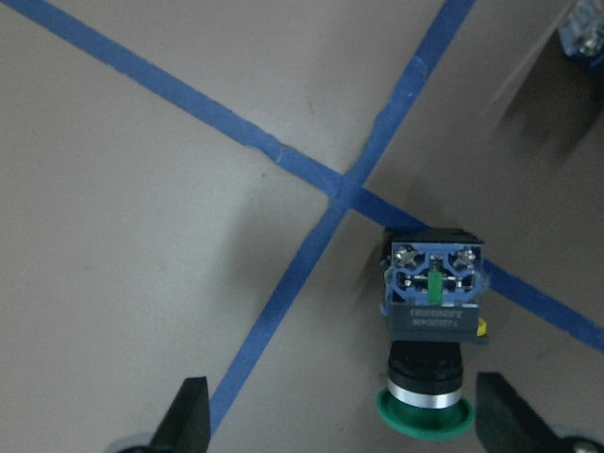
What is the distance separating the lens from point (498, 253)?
0.186m

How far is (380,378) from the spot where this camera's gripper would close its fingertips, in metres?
0.050

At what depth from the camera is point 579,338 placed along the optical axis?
19.0cm

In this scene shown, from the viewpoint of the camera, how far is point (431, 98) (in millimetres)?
175

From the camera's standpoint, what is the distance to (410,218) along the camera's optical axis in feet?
0.609

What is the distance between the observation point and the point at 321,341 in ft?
0.660

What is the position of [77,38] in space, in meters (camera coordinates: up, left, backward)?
(0.079, 0.096, -0.183)

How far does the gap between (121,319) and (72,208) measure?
57mm

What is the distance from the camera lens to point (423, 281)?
16.3 centimetres

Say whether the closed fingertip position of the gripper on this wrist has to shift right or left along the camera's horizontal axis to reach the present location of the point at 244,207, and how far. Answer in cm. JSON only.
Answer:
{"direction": "left", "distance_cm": 3.9}

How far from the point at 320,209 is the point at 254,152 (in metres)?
0.037

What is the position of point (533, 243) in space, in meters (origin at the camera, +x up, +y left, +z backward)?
(-0.008, -0.096, -0.184)

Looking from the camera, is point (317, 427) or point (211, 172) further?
point (317, 427)

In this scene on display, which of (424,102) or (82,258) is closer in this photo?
(424,102)

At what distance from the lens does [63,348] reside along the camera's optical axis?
0.214 metres

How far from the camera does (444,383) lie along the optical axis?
0.164 m

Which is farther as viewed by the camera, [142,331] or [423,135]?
[142,331]

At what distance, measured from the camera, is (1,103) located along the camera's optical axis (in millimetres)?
192

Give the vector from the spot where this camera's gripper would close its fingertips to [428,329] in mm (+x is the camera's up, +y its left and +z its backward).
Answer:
(20, -34, -2)

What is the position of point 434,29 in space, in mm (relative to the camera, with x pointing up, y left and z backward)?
(76, -50, -170)

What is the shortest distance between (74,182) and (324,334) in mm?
132

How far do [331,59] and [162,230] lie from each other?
0.104 meters

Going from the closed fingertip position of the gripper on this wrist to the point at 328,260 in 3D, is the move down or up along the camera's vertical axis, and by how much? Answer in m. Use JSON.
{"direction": "up", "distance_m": 0.043}

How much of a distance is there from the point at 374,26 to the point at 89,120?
127 mm

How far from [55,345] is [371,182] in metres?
0.172
